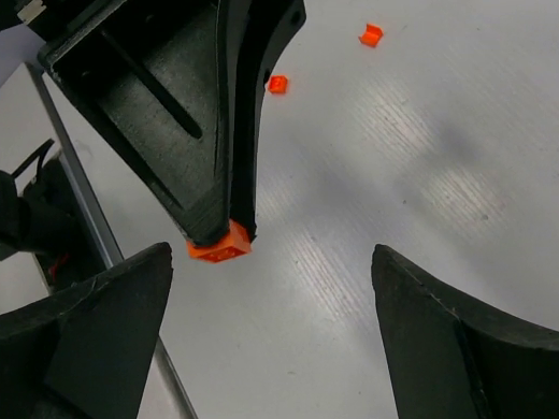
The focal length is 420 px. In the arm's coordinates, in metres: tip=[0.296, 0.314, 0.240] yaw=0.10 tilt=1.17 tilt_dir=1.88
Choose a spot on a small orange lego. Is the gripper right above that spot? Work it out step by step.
Small orange lego: at (234, 244)
Spot straight below the gripper: (400, 284)
Error right in the picture ≈ -0.007 m
Error up in the picture ≈ 0.003 m
Picture right, in the arm's axes = (cos(yaw), sin(yaw)) = (cos(0.10), sin(0.10)) = (0.995, 0.100)
Picture up, in the arm's axes = (-sin(yaw), cos(yaw)) = (-0.100, 0.995)
Move = error right × picture right + error up × picture up = -0.007 × (0.995, 0.100) + 0.003 × (-0.100, 0.995) = (-0.007, 0.002) m
Goal = tip + move = (0.296, 0.314) + (-0.007, 0.002) = (0.289, 0.316) m
Length of the move = √((-0.007)² + 0.002²) = 0.007 m
Lined up (within 0.02 m)? 0.007 < 0.02, so yes
